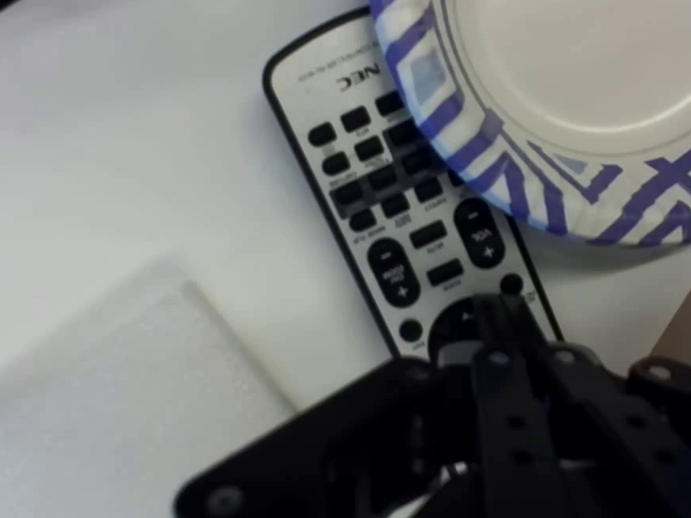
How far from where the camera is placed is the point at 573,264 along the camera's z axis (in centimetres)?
19.3

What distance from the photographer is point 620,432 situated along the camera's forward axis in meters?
0.091

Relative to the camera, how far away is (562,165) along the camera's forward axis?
0.559 ft

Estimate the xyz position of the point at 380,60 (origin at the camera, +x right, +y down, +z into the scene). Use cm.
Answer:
(1.0, -5.5, 16.0)

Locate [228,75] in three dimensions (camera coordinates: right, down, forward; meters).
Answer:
(-0.035, -0.055, 0.177)

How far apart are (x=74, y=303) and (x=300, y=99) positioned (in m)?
0.096

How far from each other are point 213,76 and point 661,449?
0.152m

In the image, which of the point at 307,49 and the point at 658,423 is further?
the point at 307,49

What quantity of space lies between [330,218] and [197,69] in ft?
0.194

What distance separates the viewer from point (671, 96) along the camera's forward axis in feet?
0.587

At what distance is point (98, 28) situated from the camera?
0.175m

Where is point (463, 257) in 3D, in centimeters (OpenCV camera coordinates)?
(3.6, 0.0, 17.6)

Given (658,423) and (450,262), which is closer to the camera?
(658,423)

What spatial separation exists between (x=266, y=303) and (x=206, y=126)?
0.188 feet

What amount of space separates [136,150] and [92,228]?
1.09 inches

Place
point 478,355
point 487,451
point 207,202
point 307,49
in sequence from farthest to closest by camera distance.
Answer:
point 207,202 > point 307,49 > point 478,355 > point 487,451

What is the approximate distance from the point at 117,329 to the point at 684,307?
191mm

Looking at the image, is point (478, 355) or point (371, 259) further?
point (371, 259)

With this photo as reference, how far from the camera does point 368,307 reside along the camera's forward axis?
17.9cm

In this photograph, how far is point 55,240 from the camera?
0.185 m

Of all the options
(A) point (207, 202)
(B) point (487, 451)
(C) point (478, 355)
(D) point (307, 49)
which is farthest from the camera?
(A) point (207, 202)

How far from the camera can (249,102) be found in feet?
0.585

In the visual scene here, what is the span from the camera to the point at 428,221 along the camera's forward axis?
174 millimetres
